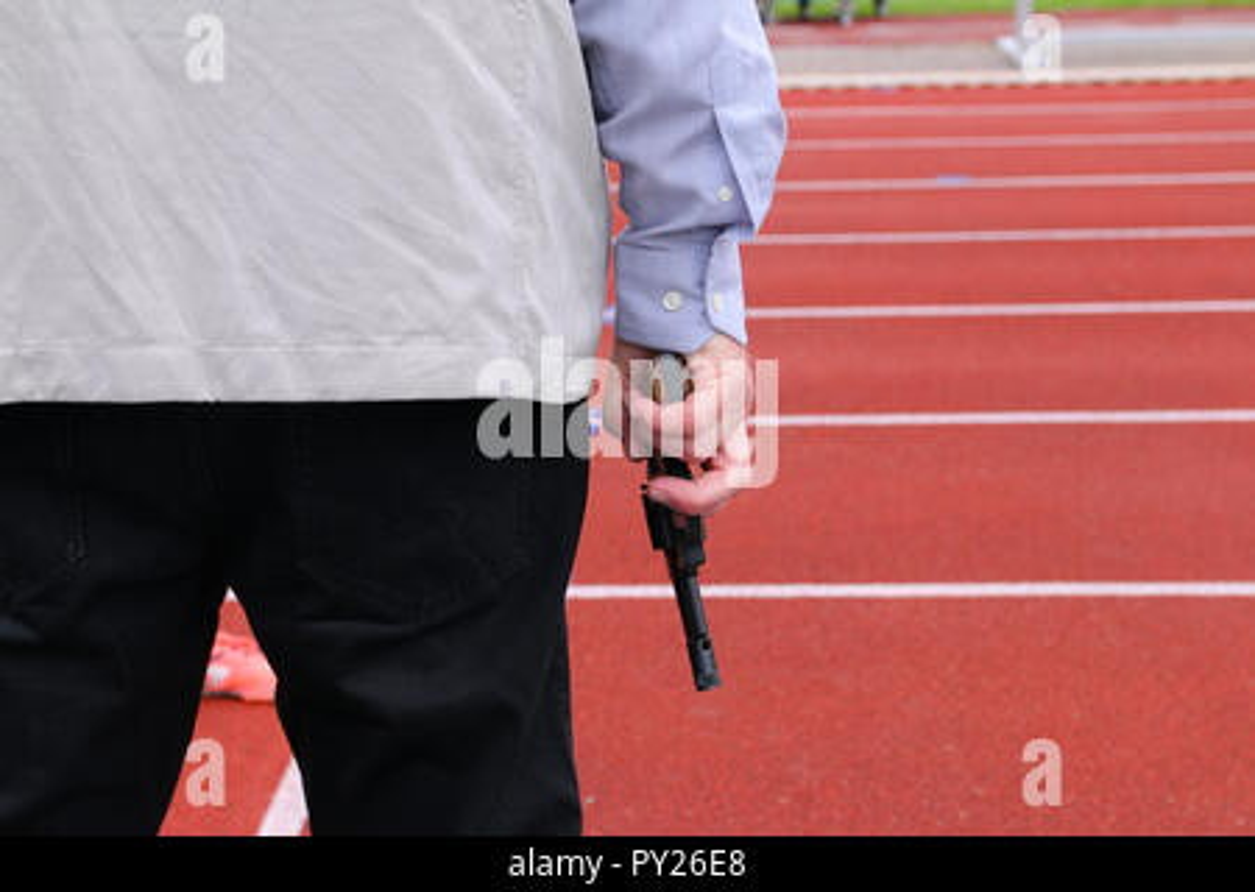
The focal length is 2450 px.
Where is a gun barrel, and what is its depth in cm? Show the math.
Pixel: (695, 634)
Endpoints: (684, 578), (709, 689)
Span in pixels = sqrt((709 - 684)^2 + (689 - 578)^2) = 114 px
Actual span ≈ 8.6 cm
Distance = focal length * actual span / span in pixels = 2450 * 8.6 / 114 = 184.8 cm
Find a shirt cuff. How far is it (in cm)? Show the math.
Pixel: (679, 294)
Endpoints: (617, 299), (743, 288)
Span in pixels = sqrt((743 - 617)^2 + (299 - 288)^2) = 126 px
Actual span ≈ 8.8 cm
Distance = focal length * actual span / span in pixels = 2450 * 8.8 / 126 = 171.1 cm
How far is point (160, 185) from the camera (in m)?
1.548
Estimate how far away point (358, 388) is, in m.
1.563
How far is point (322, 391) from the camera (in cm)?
156.5
